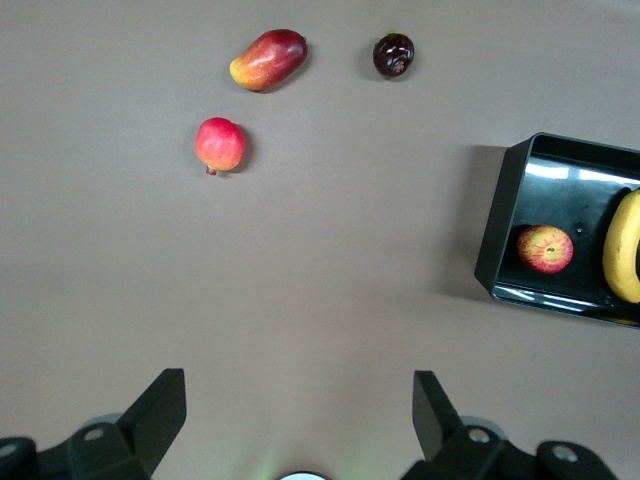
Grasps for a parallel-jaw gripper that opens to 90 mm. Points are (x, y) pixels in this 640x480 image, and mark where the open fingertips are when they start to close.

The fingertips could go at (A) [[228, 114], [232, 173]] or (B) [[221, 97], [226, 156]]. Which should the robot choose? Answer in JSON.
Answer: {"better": "A", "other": "finger_hits_object"}

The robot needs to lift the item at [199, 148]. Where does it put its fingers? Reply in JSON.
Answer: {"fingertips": [[216, 115], [231, 173]]}

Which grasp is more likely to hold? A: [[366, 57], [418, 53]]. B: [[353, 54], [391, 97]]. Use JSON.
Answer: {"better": "A", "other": "slips"}

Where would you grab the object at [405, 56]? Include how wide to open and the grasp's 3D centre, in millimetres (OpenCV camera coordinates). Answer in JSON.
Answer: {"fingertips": [[367, 48], [415, 68]], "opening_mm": 80, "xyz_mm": [104, -283, 588]}

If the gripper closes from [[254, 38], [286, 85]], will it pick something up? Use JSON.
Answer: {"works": true}

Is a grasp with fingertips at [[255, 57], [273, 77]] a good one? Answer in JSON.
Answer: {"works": false, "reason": "too_narrow"}

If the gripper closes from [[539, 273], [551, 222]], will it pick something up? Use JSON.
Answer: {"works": true}

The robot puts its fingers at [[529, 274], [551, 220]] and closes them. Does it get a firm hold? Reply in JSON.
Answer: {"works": true}

